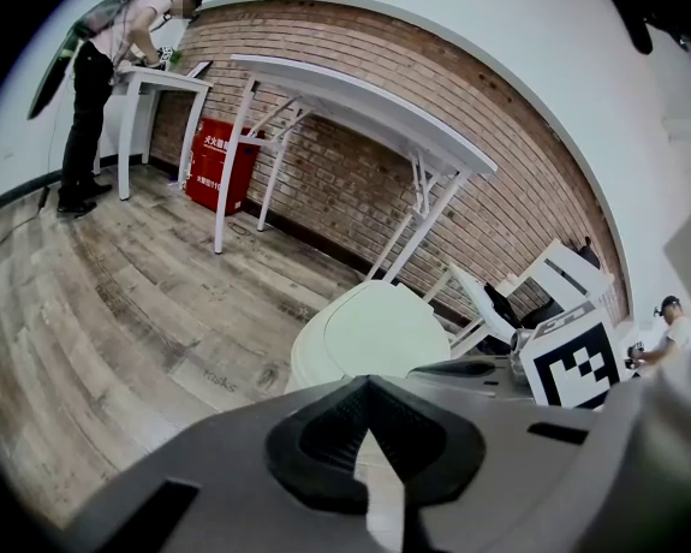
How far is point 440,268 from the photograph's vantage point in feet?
3.478

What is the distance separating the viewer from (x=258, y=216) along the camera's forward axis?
114.4cm

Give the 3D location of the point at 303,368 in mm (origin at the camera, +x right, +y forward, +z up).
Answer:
(-47, 183, -100)

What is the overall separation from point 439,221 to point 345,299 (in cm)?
90.7

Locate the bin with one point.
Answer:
(373, 333)

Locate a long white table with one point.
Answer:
[361, 106]

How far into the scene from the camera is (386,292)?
347 mm

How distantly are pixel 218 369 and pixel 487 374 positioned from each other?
0.602 m

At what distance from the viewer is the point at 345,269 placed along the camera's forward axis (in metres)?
1.128

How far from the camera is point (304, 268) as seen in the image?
958 mm

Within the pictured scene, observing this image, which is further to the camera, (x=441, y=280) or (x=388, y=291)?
(x=441, y=280)

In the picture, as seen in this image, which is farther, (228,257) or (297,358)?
(228,257)

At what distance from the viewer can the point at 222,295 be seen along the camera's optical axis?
0.617 meters

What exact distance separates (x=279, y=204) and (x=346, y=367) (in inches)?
44.99

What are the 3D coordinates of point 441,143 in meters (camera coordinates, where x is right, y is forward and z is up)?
(0.242, 0.373, 0.351)

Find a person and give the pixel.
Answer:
(95,57)

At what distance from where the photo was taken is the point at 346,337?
22.2 centimetres

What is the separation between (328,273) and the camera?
1020mm

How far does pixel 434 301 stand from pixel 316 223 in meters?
0.953
